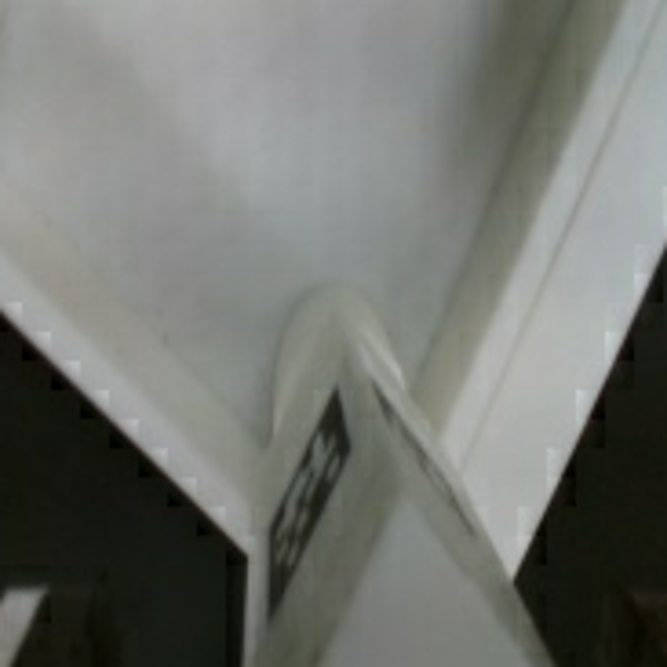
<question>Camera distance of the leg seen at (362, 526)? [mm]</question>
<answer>~73 mm.</answer>
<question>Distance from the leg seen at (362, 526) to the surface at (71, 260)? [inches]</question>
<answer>~4.1 in.</answer>
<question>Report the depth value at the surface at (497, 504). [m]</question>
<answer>~0.140 m.</answer>
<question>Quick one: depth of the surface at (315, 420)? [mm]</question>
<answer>~110 mm.</answer>
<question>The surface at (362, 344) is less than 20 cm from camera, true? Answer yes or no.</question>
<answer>Yes.</answer>
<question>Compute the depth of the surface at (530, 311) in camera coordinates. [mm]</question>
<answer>~134 mm.</answer>
